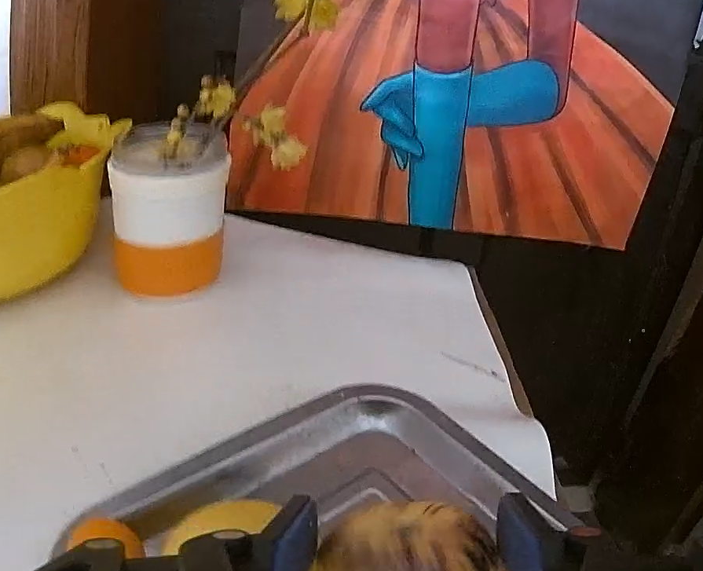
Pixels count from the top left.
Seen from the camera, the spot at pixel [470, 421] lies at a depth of 12.4 inches.
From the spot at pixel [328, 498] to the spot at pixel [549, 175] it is 25.1 inches.
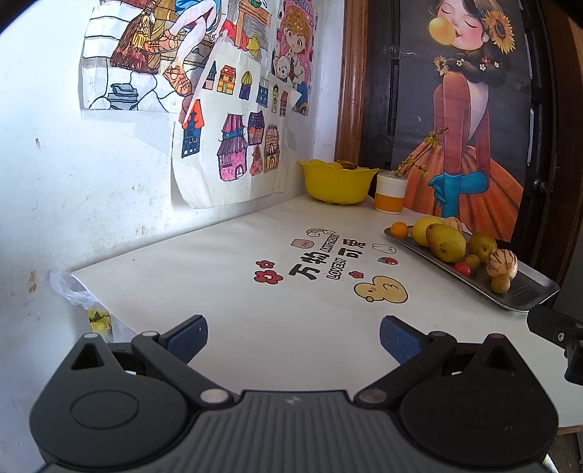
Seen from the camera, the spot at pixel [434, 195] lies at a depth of 36.7 inches.
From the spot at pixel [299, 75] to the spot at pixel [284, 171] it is 10.4 inches.
